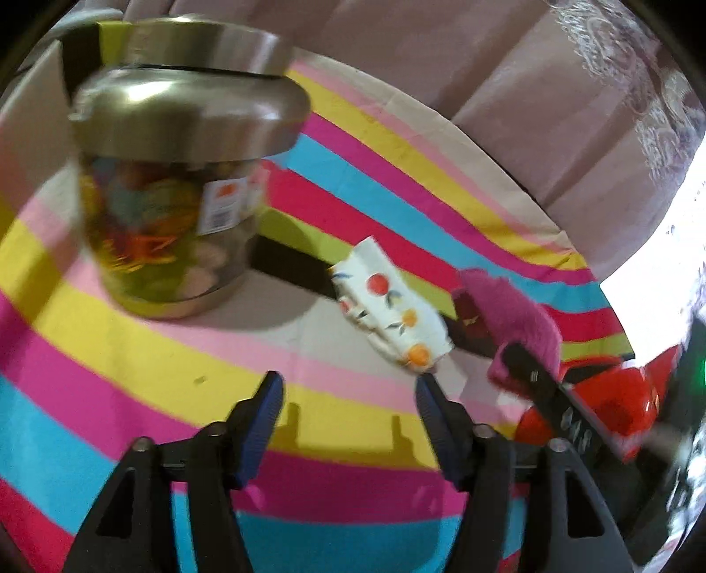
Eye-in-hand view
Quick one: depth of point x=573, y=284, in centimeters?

46.5 centimeters

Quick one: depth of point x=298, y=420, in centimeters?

16.4 centimeters

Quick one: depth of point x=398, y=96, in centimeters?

32.8 centimeters

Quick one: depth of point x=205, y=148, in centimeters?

8.5 centimeters

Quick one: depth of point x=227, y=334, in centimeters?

17.6 centimeters

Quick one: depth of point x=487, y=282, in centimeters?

19.6 centimeters

